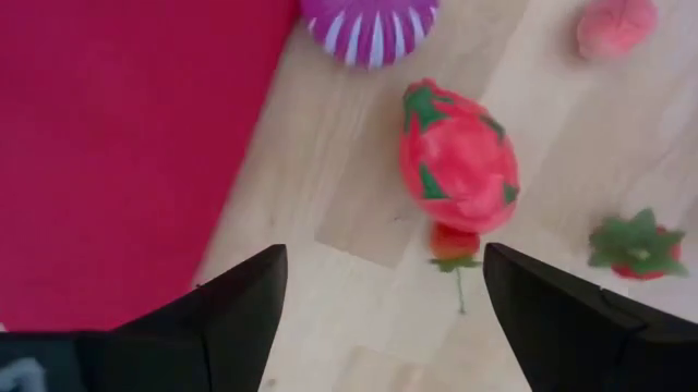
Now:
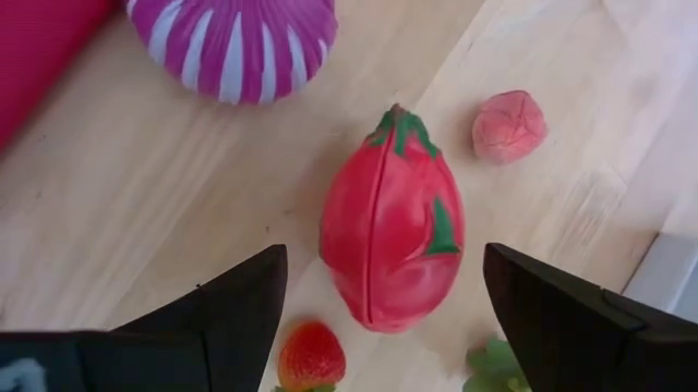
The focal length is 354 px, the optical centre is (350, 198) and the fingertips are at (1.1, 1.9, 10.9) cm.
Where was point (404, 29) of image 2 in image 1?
out of view
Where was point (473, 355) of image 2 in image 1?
[596, 235]
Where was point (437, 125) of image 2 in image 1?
[539, 41]
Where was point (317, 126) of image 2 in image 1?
[436, 65]
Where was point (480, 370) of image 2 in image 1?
[602, 247]
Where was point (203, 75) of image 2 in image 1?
[358, 55]
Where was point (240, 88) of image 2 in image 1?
[382, 56]
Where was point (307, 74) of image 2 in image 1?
[425, 34]
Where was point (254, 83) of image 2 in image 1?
[390, 51]
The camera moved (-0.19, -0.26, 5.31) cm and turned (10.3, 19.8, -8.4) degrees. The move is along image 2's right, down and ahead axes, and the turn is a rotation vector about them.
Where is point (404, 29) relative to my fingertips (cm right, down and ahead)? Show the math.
Same point in image 1: out of view, so can't triangulate
Estimated depth ≈ 14.1 cm
Right of the camera = (x - centre x) · depth / focal length = (404 - 350) · 14.1 / 354 = 2.2 cm
Down from the camera = (y - centre y) · depth / focal length = (29 - 198) · 14.1 / 354 = -6.7 cm
Offset = (right, down, depth) - fingertips = (2.2, -6.7, 14.1) - (1.1, 1.9, 10.9) = (1.1, -8.6, 3.2) cm
Is that point where the fingertips would close? no
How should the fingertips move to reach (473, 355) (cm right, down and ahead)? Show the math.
Same point in image 1: (596, 235)
Lens distortion: small
With the camera's turn undone = (596, 235) rotated by (-10.3, -19.8, 8.4) degrees = (440, 315)
Disparity in y = 315 - 355 = -40 px
Pixels from centre = 315 - 198 = 117 px
Depth = (focal length · move down - pixels from centre · move ahead) / disparity = (354 · (-0.26) - 117 · 5.31) / (-40) = (-92.04 - 621.27) / (-40) = -713.31 / (-40) = 17.8 cm
Right of the camera ≈ 6.3 cm
Down from the camera ≈ 8.0 cm
Offset = (right, down, depth) - fingertips = (6.3, 8.0, 17.8) - (1.1, 1.9, 10.9) = (5.2, 6.1, 6.9) cm
Is that point where the fingertips would close? no
